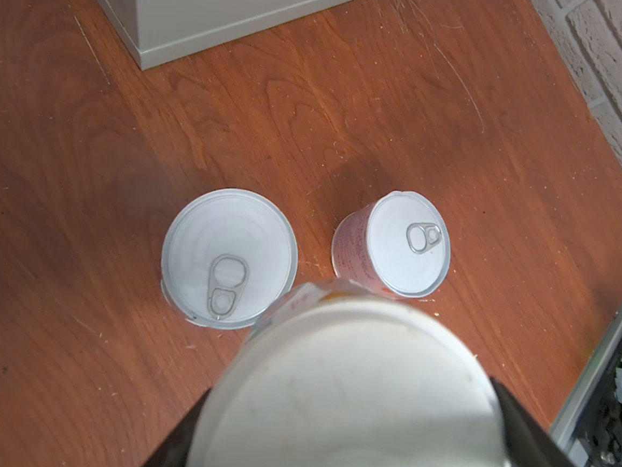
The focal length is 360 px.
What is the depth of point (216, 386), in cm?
7.1
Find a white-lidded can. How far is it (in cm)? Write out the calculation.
Position in the image: (392, 246)
Edge pixels: (332, 244), (449, 244)
Size in pixels = 449 - 332 = 117 px
Physical size ~ 9.4 cm
Depth = focal length * physical size / size in pixels = 360 * 9.4 / 117 = 28.9 cm
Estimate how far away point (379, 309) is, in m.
0.076
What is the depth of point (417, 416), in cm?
7.3
